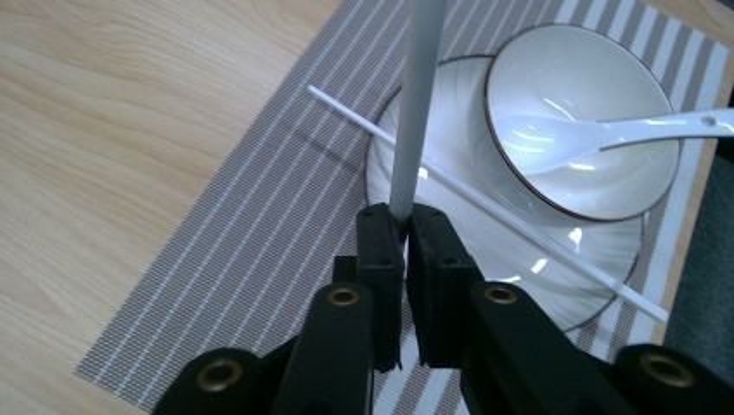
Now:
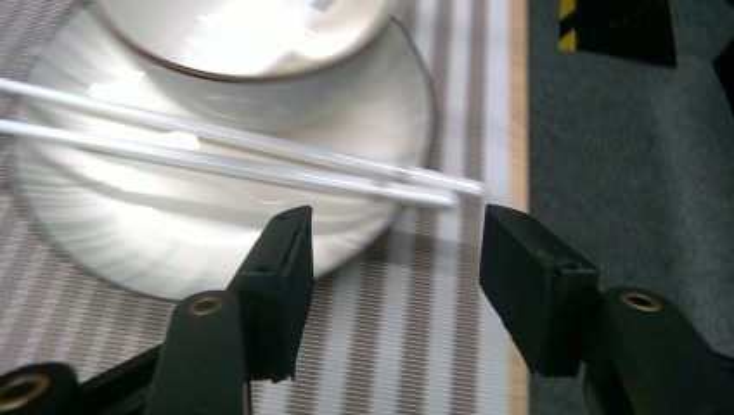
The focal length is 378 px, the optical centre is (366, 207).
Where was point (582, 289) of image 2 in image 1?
on the gripper
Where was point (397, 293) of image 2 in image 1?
hidden
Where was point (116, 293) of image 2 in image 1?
hidden
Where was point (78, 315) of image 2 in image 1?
hidden
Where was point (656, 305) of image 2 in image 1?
on the gripper
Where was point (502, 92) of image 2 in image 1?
[674, 226]
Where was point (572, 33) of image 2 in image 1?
hidden
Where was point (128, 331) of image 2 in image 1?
hidden
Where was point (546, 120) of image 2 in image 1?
hidden
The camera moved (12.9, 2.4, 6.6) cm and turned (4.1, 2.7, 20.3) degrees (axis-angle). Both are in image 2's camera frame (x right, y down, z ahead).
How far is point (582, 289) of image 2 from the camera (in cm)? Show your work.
In image 1: it moves with the camera, so can't triangulate
Depth by eye: about 6.8 cm
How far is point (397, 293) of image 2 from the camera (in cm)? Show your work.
In image 1: hidden, so can't triangulate
Depth by eye: about 17.4 cm
